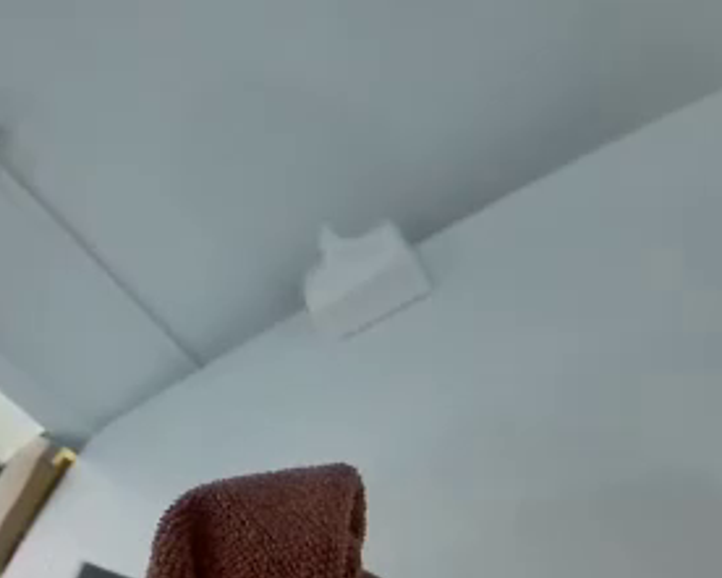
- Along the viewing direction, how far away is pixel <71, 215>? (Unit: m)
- Close to 0.474 m.
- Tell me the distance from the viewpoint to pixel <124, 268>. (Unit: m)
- It's about 0.516 m away.
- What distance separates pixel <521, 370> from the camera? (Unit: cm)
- Depth: 25.0 cm.
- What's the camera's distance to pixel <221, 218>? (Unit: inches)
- Pixel <221, 218> sits about 20.4 in away.
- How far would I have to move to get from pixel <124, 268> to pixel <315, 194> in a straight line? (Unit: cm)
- Approximately 28.7 cm.
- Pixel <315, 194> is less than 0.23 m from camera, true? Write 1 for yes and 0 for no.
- 0
